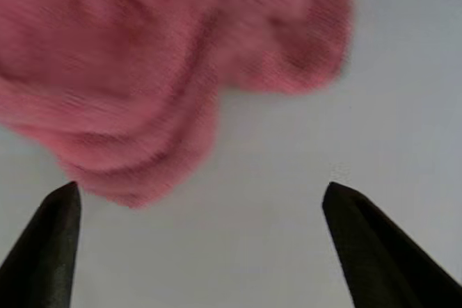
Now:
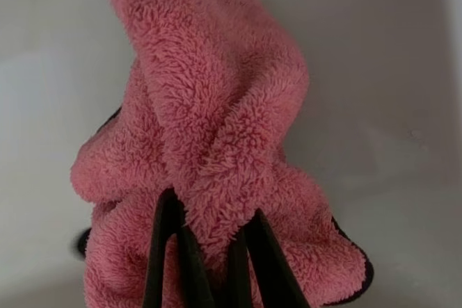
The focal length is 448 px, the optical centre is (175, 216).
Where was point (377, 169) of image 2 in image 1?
out of view
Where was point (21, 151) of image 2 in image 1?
out of view
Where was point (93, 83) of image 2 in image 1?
out of view
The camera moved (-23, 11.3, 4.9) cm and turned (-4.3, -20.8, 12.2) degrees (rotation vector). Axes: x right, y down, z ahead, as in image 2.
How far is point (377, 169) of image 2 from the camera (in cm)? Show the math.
Match in image 1: out of view, so can't triangulate
Depth by eye ~ 20.3 cm
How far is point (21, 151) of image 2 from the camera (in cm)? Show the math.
Match in image 1: out of view, so can't triangulate
Depth by eye ~ 28.1 cm
